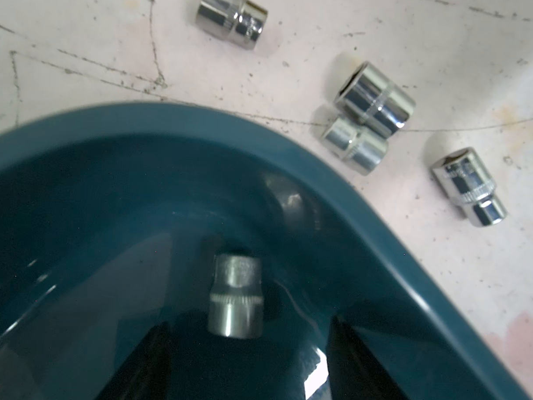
Lining up with the lone socket @ (236, 299) — what's the left/right and up/down move for the gripper, in millimeters? -> left by 5 and up by 11
In this picture, how far from the camera is the lone socket @ (236, 299), in millimeters? -> 96
